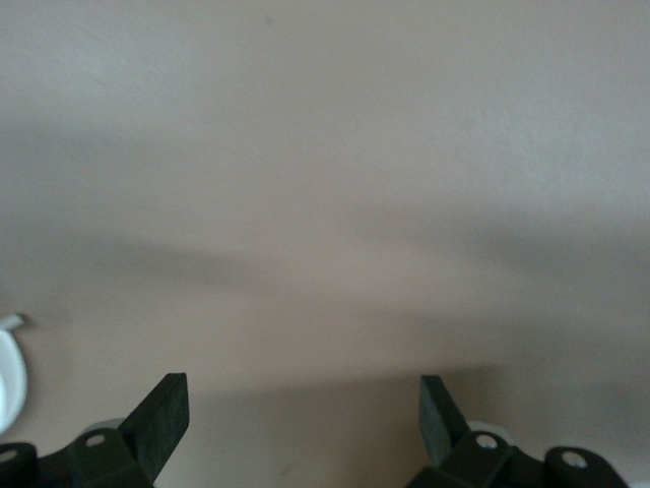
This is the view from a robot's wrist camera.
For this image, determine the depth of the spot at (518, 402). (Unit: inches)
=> 14.2 in
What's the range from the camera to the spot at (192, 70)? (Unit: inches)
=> 11.0 in
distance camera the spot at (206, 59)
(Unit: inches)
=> 11.0 in
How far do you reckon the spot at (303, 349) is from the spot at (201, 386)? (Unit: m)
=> 0.096 m
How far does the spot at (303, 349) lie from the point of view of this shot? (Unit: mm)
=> 338 mm
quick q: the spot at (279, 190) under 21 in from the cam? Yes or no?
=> yes
